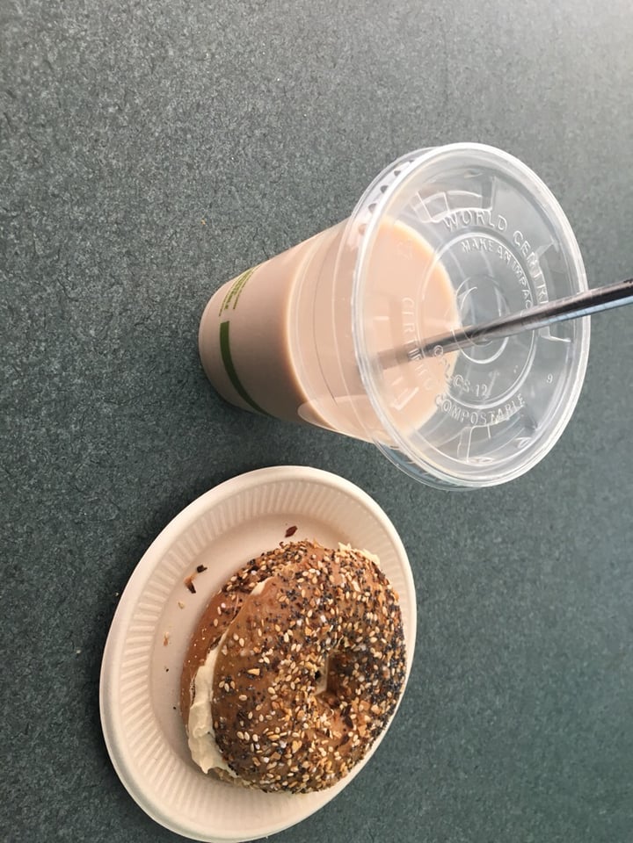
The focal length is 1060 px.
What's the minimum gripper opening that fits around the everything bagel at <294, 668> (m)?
Around 0.095 m.
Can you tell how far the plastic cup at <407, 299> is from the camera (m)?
Around 0.331 m.
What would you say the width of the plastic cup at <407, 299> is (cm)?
Around 10.4 cm.
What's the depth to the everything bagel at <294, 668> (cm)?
Around 37.7 cm.
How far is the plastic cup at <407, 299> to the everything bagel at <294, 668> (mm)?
Around 140 mm.
